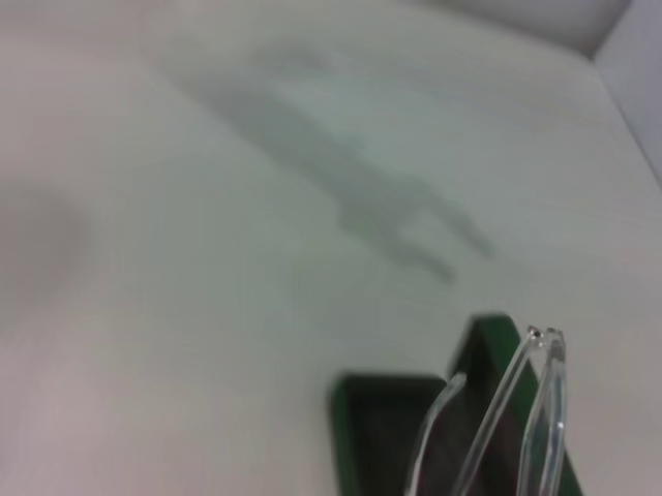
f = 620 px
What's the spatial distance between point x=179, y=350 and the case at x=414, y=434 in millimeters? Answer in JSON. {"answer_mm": 113}
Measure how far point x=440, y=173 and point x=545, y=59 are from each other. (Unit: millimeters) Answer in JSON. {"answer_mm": 285}
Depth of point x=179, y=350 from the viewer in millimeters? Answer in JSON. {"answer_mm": 285}
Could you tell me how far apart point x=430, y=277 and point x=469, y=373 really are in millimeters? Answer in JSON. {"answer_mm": 100}
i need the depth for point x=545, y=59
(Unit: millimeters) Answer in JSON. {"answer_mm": 654}
